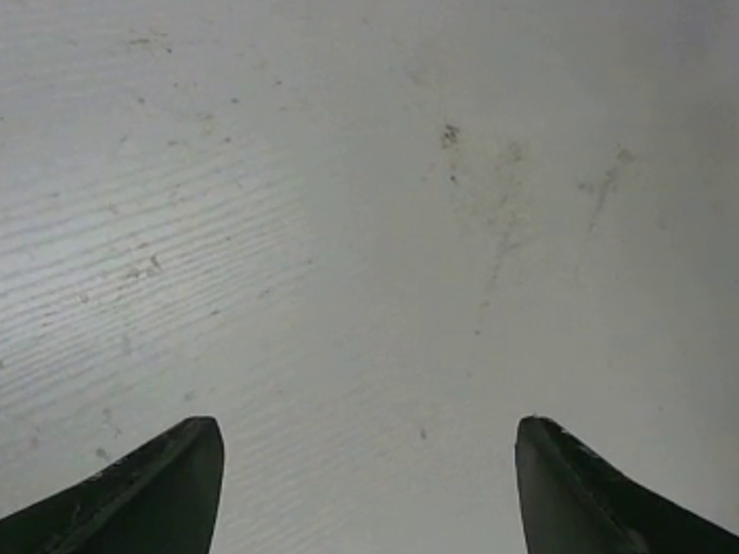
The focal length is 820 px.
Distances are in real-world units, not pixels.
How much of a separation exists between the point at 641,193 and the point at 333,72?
0.16 m

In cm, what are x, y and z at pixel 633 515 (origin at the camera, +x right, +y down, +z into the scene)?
(3.1, 2.8, 9.2)

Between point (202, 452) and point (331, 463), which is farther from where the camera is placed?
point (331, 463)

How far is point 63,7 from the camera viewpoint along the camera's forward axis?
0.25m

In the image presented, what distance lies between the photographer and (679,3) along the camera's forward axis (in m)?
0.43

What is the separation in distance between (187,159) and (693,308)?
0.23 m

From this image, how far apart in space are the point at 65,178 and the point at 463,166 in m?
0.15

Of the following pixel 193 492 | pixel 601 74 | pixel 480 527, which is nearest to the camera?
pixel 193 492

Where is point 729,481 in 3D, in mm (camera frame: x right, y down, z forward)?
(157, 89, 343)

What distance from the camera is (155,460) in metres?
0.12

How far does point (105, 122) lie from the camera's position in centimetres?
24.5

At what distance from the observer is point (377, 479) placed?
25.5cm

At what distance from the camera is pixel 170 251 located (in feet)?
0.80

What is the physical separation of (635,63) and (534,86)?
7.4 centimetres

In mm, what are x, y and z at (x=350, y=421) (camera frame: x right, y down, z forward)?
(-6, 46, 256)

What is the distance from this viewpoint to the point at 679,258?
36.8 centimetres

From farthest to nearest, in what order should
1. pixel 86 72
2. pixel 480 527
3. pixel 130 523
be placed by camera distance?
1. pixel 480 527
2. pixel 86 72
3. pixel 130 523

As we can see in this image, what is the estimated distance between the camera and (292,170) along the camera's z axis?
27.4 centimetres

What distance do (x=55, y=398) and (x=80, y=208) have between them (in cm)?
5.5

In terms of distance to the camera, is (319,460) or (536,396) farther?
(536,396)

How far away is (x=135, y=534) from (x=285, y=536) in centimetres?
13.9

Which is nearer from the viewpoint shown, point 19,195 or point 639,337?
point 19,195

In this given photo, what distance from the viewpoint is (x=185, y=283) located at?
242 millimetres
